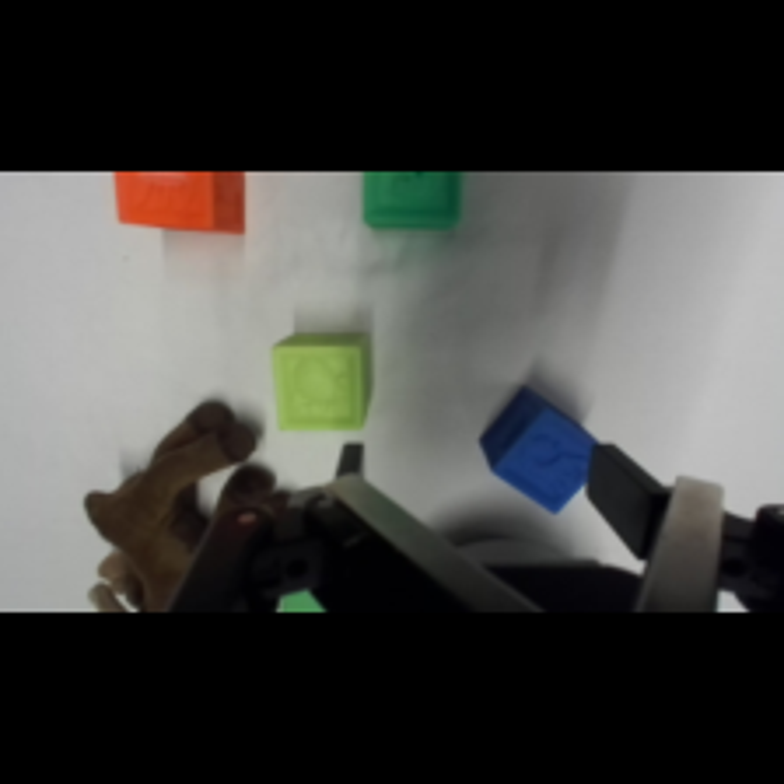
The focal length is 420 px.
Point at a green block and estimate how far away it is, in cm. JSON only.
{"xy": [414, 197], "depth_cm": 23.9}
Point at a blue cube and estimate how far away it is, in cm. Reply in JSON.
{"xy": [544, 449], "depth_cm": 27.2}
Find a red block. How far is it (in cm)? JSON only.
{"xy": [180, 197], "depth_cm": 24.1}
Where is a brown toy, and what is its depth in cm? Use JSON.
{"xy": [176, 509], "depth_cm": 31.6}
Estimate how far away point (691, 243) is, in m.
0.288
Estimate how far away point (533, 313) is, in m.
0.301
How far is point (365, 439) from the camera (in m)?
0.329
